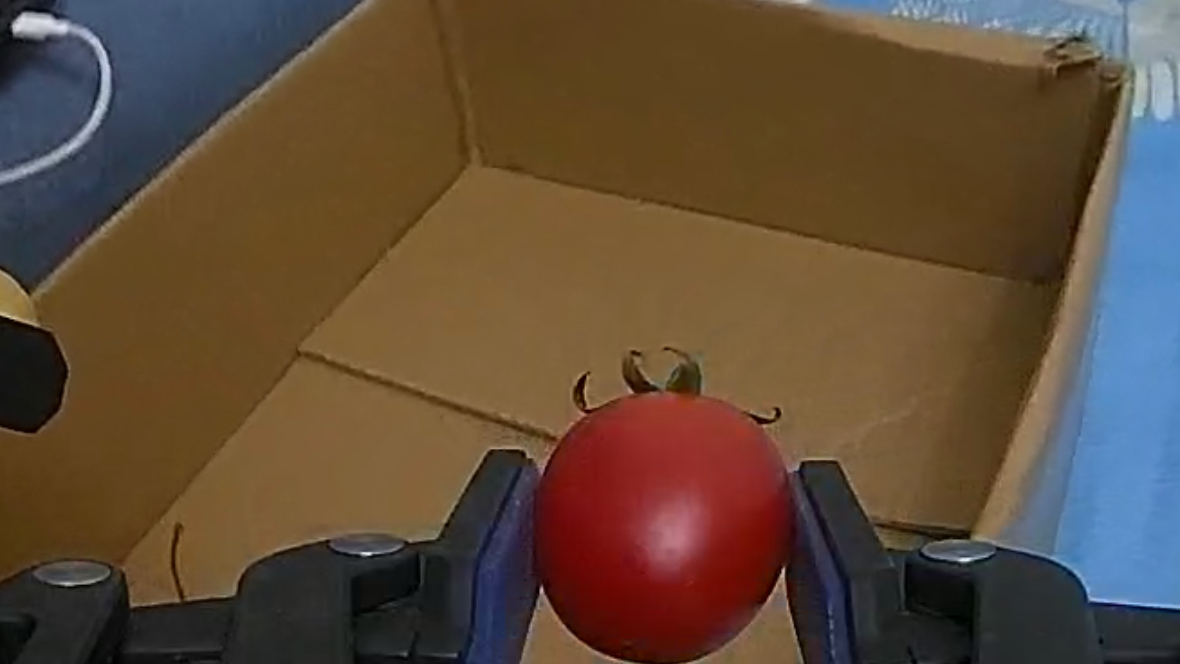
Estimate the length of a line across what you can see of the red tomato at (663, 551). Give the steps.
True size ≈ 2.7 cm
Opposite edges: (663, 392), (663, 663)
Apparent size = 663 − 392 = 271 px
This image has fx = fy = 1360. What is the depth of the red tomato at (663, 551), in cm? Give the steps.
Depth = focal length × true size / apparent size = 1360 × 2.7 / 271 = 13.5 cm
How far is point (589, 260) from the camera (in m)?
0.531
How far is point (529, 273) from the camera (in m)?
0.528
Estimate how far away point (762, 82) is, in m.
0.502
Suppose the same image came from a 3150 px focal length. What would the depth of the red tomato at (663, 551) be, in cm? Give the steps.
Depth = focal length × true size / apparent size = 3150 × 2.7 / 271 = 31.4 cm
